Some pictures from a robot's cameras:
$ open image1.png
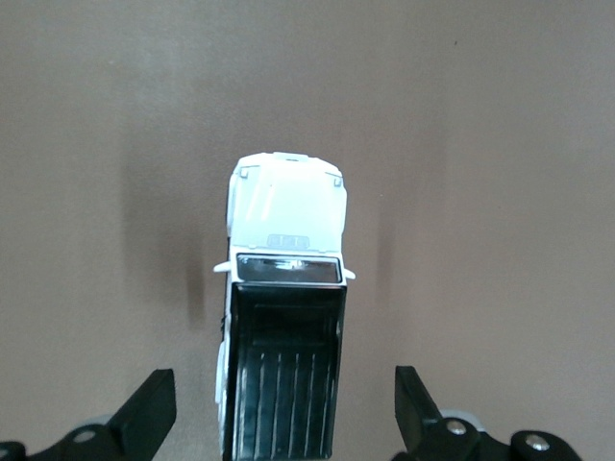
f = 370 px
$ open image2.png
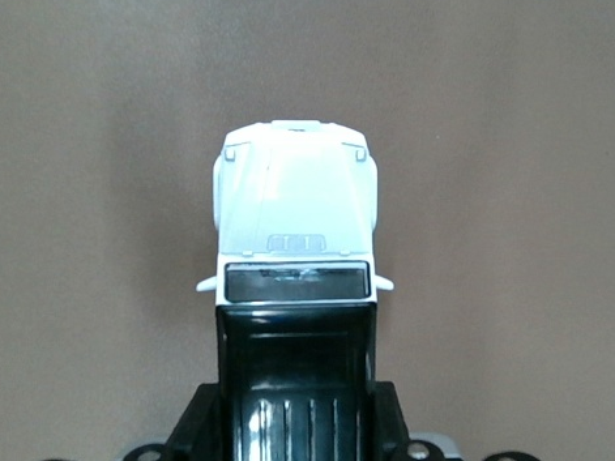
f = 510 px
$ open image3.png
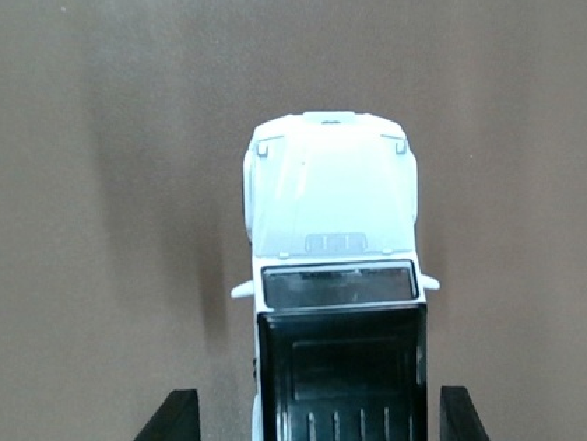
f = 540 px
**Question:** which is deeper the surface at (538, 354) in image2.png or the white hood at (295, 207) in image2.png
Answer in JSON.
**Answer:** {"estimate": "surface at (538, 354) in image2.png"}

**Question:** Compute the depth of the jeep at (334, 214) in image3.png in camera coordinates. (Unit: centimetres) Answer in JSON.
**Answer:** {"estimate_cm": 14.9}

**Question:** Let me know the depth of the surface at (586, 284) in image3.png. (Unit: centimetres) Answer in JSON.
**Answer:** {"estimate_cm": 18.5}

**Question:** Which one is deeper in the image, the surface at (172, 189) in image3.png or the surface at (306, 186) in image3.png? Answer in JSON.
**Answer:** {"estimate": "surface at (172, 189) in image3.png"}

